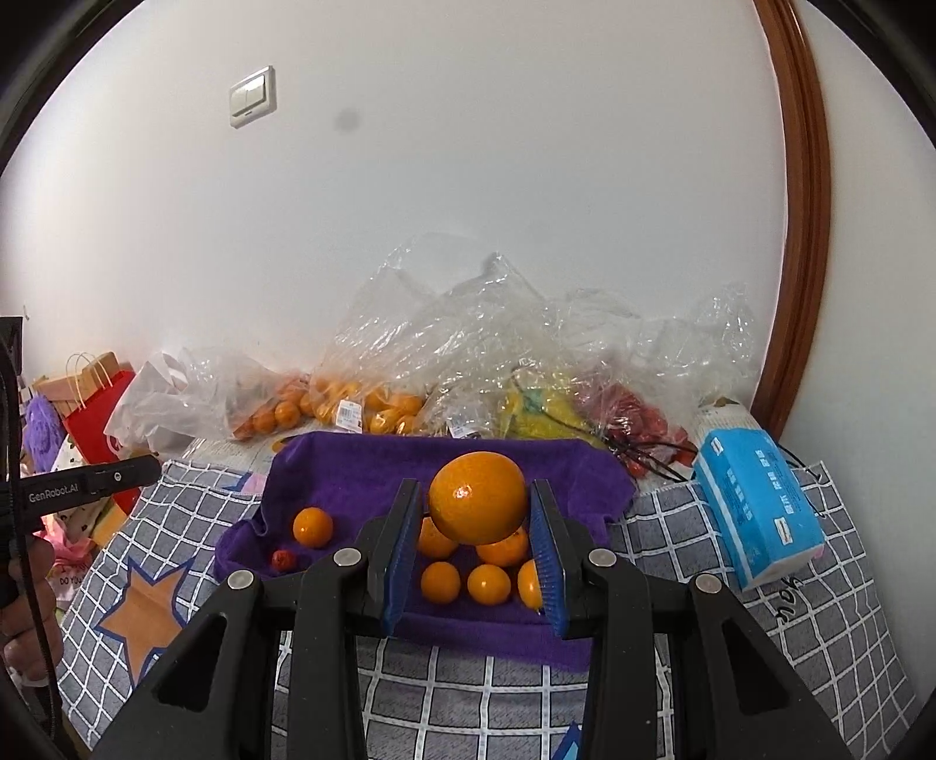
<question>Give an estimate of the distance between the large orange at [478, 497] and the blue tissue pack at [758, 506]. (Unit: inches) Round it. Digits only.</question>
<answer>11</answer>
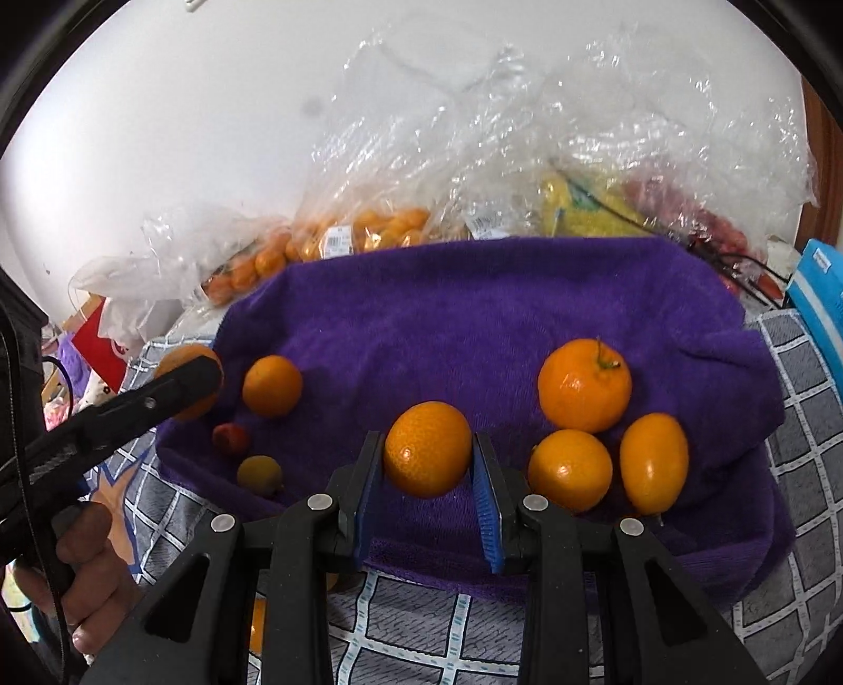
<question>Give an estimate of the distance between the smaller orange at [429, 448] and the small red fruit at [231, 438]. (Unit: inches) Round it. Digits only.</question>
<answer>5</answer>
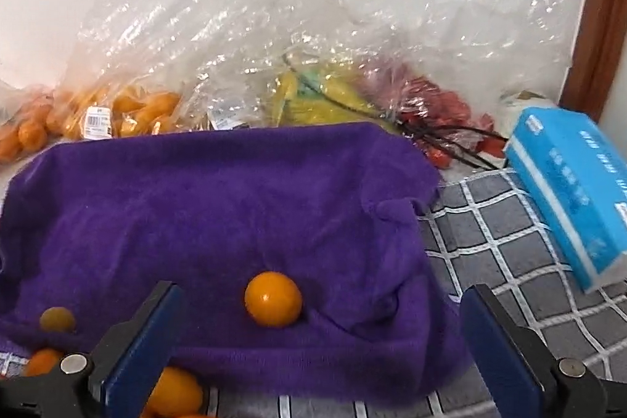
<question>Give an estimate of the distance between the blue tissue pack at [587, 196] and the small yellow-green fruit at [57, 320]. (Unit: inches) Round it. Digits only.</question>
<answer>15</answer>
